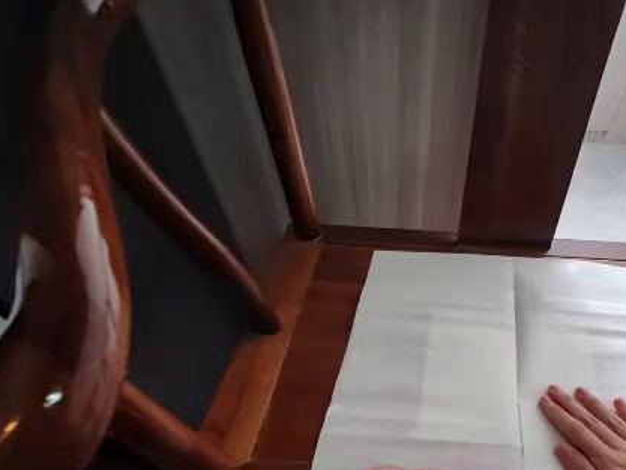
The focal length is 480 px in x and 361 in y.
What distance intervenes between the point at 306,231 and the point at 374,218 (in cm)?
14.2

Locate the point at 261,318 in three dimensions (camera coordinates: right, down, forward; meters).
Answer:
(-0.051, 0.104, 0.479)

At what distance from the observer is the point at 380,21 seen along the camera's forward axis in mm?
570

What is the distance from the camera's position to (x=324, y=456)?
349mm

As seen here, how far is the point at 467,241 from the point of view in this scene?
608 mm

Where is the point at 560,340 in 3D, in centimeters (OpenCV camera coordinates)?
(25.1, 13.3, 44.0)

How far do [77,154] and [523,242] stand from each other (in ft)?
1.583

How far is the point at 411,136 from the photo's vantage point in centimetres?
64.8

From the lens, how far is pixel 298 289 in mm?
559

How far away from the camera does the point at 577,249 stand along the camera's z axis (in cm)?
71.7

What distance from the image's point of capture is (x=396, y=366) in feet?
1.418

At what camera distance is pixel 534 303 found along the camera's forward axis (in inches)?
19.45

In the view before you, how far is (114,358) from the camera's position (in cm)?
21.3

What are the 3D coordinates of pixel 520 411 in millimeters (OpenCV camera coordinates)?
(177, 200, 363)

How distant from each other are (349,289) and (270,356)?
0.138 m

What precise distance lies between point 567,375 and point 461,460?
0.527 ft
